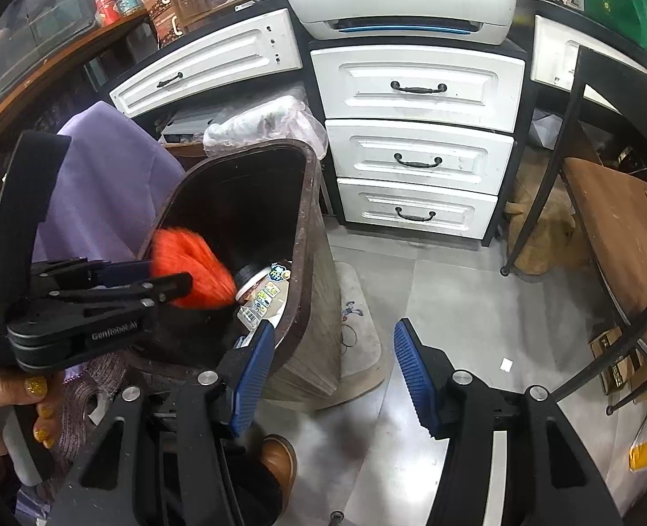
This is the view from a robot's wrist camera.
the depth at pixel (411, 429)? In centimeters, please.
54.4 centimeters
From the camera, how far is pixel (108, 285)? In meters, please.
0.158 meters
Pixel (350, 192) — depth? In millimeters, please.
740 millimeters
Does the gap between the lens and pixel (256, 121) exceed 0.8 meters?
nope
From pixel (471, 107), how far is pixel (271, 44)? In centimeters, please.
43.6 centimeters
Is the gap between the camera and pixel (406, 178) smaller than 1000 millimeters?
yep
